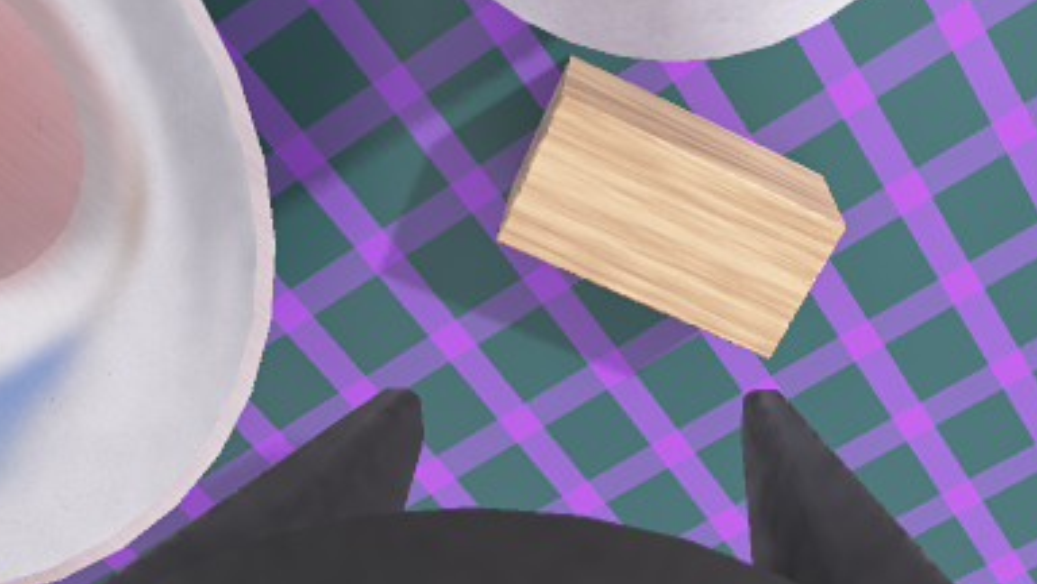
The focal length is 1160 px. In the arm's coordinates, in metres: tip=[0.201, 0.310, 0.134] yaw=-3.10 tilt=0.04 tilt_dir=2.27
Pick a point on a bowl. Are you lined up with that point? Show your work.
Bowl: pixel (14, 185)
Going straight down, the gripper lands at: (597, 242)
Offset right in the picture ≈ -0.118 m
Offset up in the picture ≈ 0.002 m
Picture right, in the arm's axes = (cos(yaw), sin(yaw)) = (cos(-3.10), sin(-3.10)) = (-0.999, -0.042)
Picture up, in the arm's axes = (-sin(yaw), cos(yaw)) = (0.042, -0.999)
Move = offset right · picture right + offset up · picture up = -0.118 · (-0.999, -0.042) + 0.002 · (0.042, -0.999) = (0.118, 0.003) m
New position = tip + move = (0.201, 0.310) + (0.118, 0.003) = (0.319, 0.313) m
Length of the move = √(0.118² + 0.003²) = 0.118 m
Lined up (within 0.02 m)? 0.118 ≥ 0.02, so no
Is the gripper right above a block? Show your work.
Block: pixel (671, 209)
Going straight down, the gripper lands at: (597, 242)
Offset right in the picture ≈ 0.013 m
Offset up in the picture ≈ 0.006 m
Picture right, in the arm's axes = (cos(yaw), sin(yaw)) = (cos(-3.10), sin(-3.10)) = (-0.999, -0.042)
Picture up, in the arm's axes = (-sin(yaw), cos(yaw)) = (0.042, -0.999)
Move = offset right · picture right + offset up · picture up = 0.013 · (-0.999, -0.042) + 0.006 · (0.042, -0.999) = (-0.013, -0.007) m
New position = tip + move = (0.201, 0.310) + (-0.013, -0.007) = (0.188, 0.303) m
Length of the move = √((-0.013)² + (-0.007)²) = 0.015 m
Lined up (within 0.02 m)? 0.015 < 0.02, so yes
